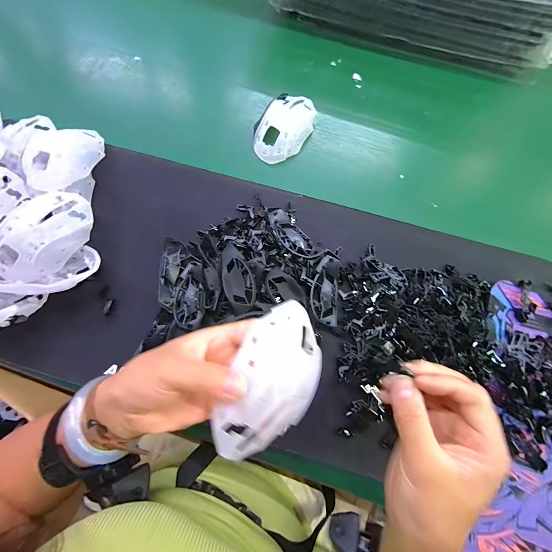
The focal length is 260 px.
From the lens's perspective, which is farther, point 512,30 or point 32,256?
point 512,30

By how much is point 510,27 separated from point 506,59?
6.2 centimetres

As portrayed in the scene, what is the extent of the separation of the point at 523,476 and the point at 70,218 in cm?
57.0

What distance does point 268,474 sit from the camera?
0.357 meters

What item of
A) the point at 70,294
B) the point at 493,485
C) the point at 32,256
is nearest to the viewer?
the point at 493,485

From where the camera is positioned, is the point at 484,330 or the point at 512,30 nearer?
the point at 484,330

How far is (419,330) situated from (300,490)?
278 millimetres

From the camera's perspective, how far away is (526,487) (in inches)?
10.89

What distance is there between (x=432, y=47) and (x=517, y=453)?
617 millimetres

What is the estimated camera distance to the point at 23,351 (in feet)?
1.001

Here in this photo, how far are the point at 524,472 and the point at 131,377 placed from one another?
1.322 feet

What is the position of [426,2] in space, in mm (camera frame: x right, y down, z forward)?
(224, -406, 391)

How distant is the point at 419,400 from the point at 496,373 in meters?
0.181

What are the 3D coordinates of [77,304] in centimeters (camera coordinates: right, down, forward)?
(-23.5, 3.4, 31.1)

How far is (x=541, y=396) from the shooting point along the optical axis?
28.1 centimetres

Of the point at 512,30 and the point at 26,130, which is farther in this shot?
the point at 512,30

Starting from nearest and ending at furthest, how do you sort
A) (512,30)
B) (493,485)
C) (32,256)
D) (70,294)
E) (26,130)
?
(493,485), (32,256), (70,294), (26,130), (512,30)

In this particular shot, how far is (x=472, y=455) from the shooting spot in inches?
6.64

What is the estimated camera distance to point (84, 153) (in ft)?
1.080

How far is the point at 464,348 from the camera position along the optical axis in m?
0.293

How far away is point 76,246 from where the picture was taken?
1.019ft

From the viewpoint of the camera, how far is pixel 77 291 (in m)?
0.313

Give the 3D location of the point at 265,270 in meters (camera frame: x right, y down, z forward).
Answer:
(-0.012, -0.006, 0.318)
